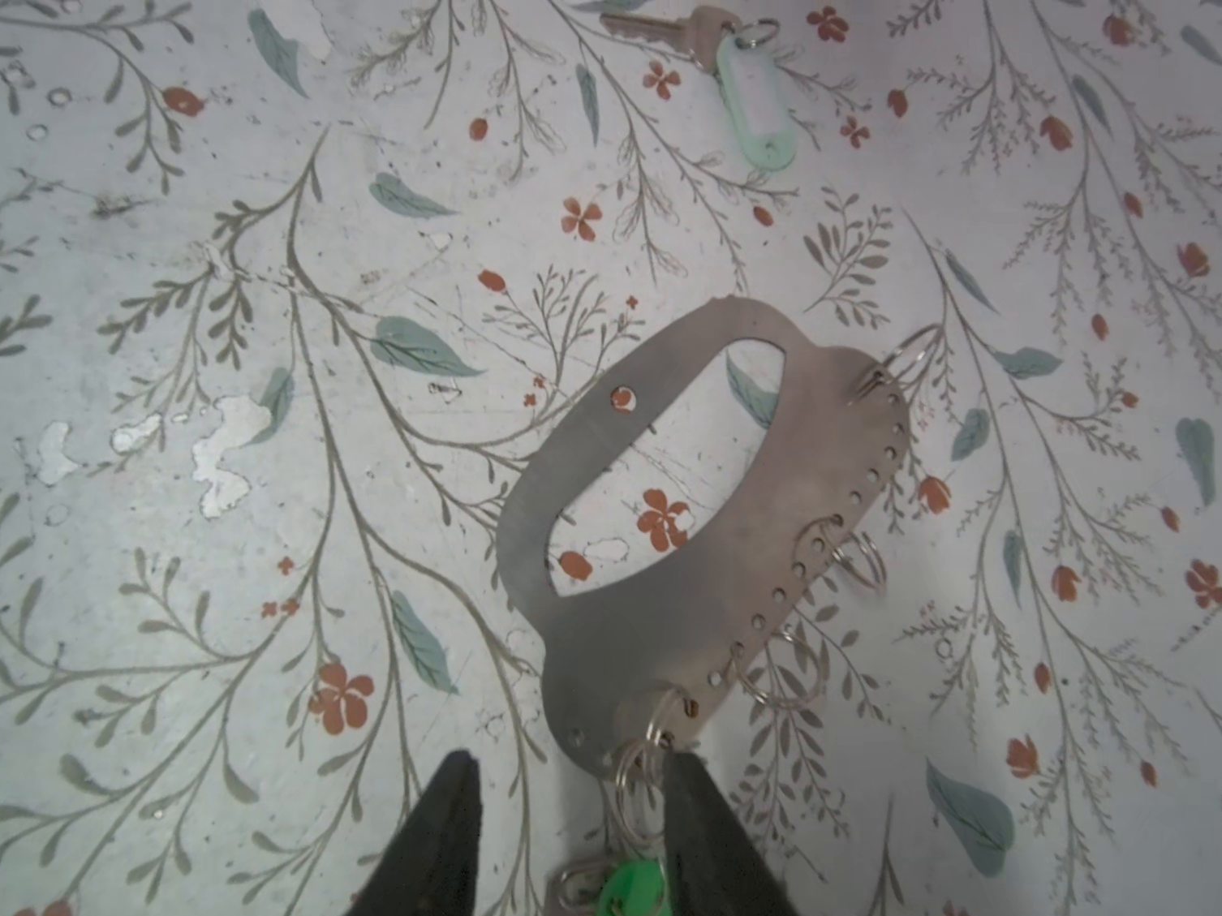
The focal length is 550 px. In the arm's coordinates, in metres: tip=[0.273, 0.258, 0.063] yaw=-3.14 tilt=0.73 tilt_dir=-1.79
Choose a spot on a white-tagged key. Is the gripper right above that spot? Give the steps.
White-tagged key: at (694, 35)
Where the gripper would land: (528, 726)
Error right in the image: about 0.055 m
Error up in the image: about 0.217 m
Image right, in the arm's axes = (cos(yaw), sin(yaw)) = (cos(-3.14), sin(-3.14)) = (-1.000, -0.002)
Image up, in the arm's axes = (-sin(yaw), cos(yaw)) = (0.002, -1.000)
Move = error right * image right + error up * image up = 0.055 * (-1.000, -0.002) + 0.217 * (0.002, -1.000) = (-0.055, -0.217) m
Target = tip + move = (0.273, 0.258) + (-0.055, -0.217) = (0.218, 0.041) m
Length of the move = sqrt((-0.055)^2 + (-0.217)^2) = 0.224 m
Lined up (within 0.02 m)? 0.224 >= 0.02, so no
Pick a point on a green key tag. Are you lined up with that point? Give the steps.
Green key tag: at (748, 72)
Where the gripper would land: (528, 726)
Error right in the image: about 0.074 m
Error up in the image: about 0.203 m
Image right, in the arm's axes = (cos(yaw), sin(yaw)) = (cos(-3.14), sin(-3.14)) = (-1.000, -0.002)
Image up, in the arm's axes = (-sin(yaw), cos(yaw)) = (0.002, -1.000)
Move = error right * image right + error up * image up = 0.074 * (-1.000, -0.002) + 0.203 * (0.002, -1.000) = (-0.074, -0.203) m
Target = tip + move = (0.273, 0.258) + (-0.074, -0.203) = (0.199, 0.055) m
Length of the move = sqrt((-0.074)^2 + (-0.203)^2) = 0.216 m
Lined up (within 0.02 m)? 0.216 >= 0.02, so no
